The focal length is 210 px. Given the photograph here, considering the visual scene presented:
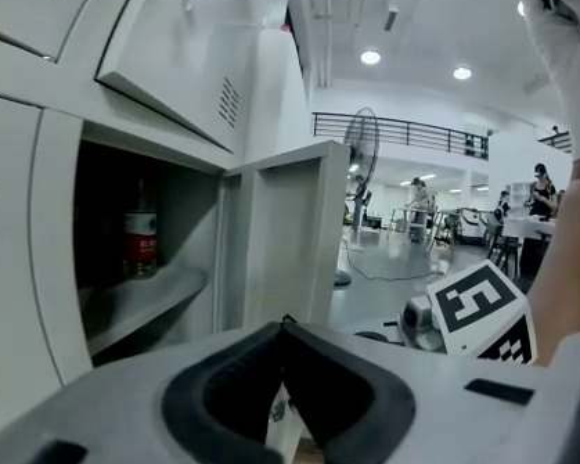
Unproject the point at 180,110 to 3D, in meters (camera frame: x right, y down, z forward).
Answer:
(-0.112, -0.125, 0.180)

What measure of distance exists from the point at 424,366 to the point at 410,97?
772.0 cm

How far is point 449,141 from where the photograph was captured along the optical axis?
216.53 inches

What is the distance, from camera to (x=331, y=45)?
4.214 meters

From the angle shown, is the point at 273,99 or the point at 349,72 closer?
the point at 273,99

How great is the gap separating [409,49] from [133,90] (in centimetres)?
683.0

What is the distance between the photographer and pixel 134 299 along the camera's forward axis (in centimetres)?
26.0

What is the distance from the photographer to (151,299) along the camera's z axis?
27.1 centimetres

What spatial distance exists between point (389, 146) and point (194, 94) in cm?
705.9

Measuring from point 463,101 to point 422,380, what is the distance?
27.983 ft

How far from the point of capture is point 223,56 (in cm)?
23.3

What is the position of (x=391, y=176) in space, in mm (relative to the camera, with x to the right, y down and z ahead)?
(3184, -1719, 6108)

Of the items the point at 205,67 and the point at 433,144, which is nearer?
the point at 205,67

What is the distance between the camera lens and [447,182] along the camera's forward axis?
5797 millimetres

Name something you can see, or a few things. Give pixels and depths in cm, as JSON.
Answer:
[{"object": "red-labelled bottle", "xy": [141, 230], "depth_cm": 32.3}]

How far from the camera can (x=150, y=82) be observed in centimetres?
13.1

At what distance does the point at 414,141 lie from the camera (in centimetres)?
577.1

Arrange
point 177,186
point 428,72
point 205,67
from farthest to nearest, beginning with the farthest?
point 428,72
point 177,186
point 205,67
